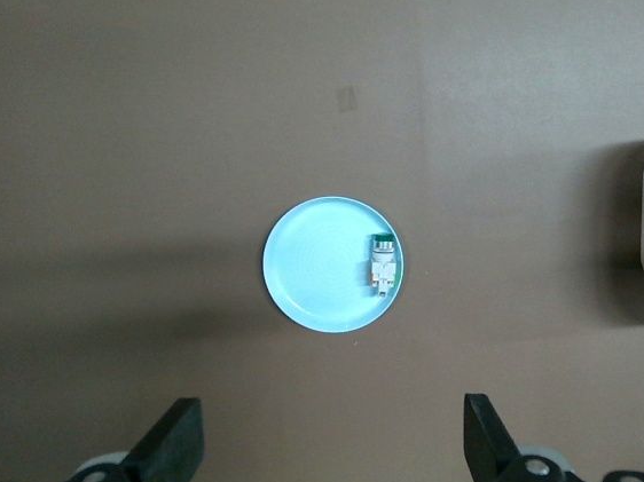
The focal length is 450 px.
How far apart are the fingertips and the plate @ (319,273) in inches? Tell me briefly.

Around 17.3 in, I'd say.

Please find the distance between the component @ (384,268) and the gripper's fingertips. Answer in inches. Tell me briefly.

approx 16.0 in

